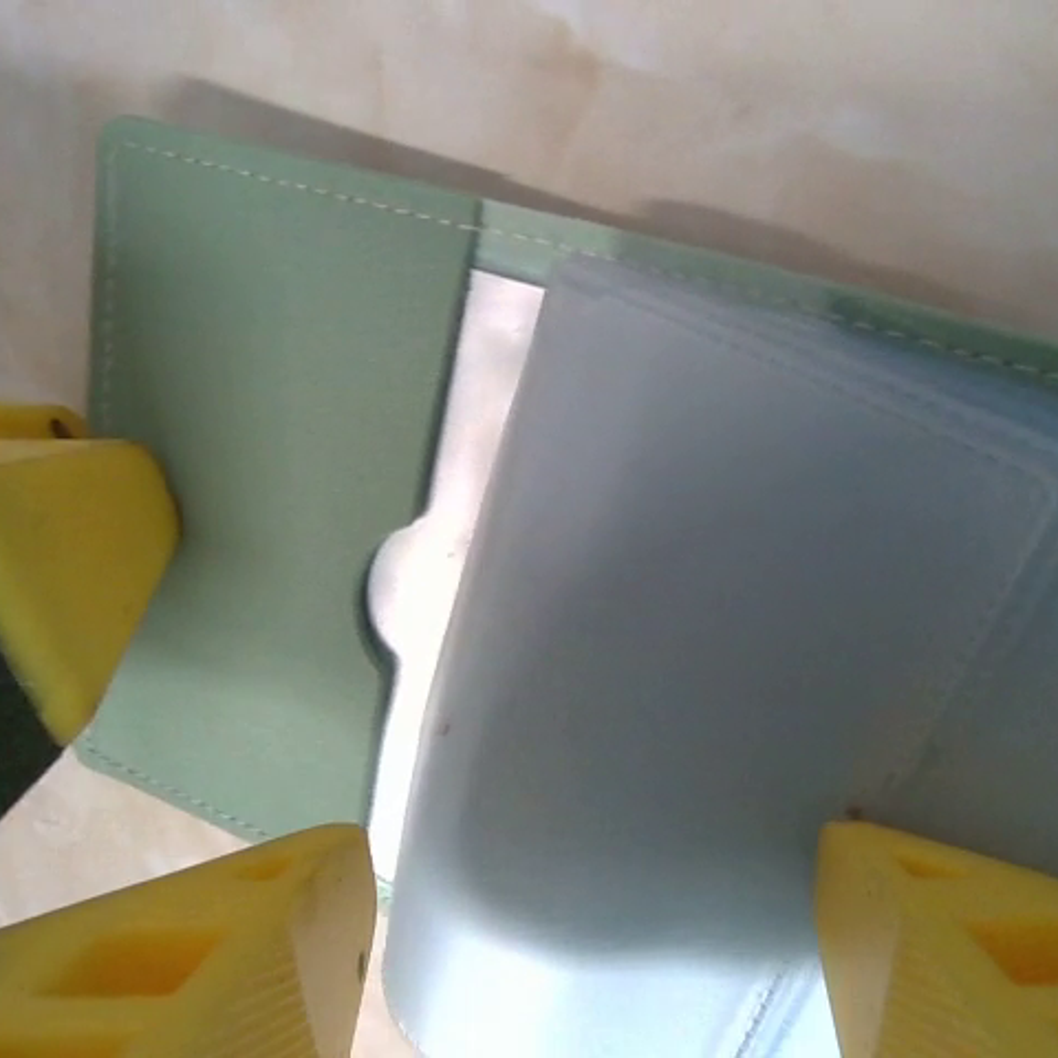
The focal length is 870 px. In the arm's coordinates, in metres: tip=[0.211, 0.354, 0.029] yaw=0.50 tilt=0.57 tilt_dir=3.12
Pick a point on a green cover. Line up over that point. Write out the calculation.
Green cover: at (276, 296)
Spot straight below the gripper: (635, 824)
Error right in the picture: about -0.051 m
Error up in the picture: about 0.063 m
Picture right, in the arm's axes = (cos(yaw), sin(yaw)) = (cos(0.50), sin(0.50)) = (0.878, 0.479)
Picture up, in the arm's axes = (-sin(yaw), cos(yaw)) = (-0.479, 0.878)
Move = error right * picture right + error up * picture up = -0.051 * (0.878, 0.479) + 0.063 * (-0.479, 0.878) = (-0.075, 0.031) m
Target = tip + move = (0.211, 0.354) + (-0.075, 0.031) = (0.136, 0.385) m
Distance to move = sqrt((-0.075)^2 + 0.031^2) = 0.081 m
Lined up before moving (within 0.02 m)? 0.081 >= 0.02, so no
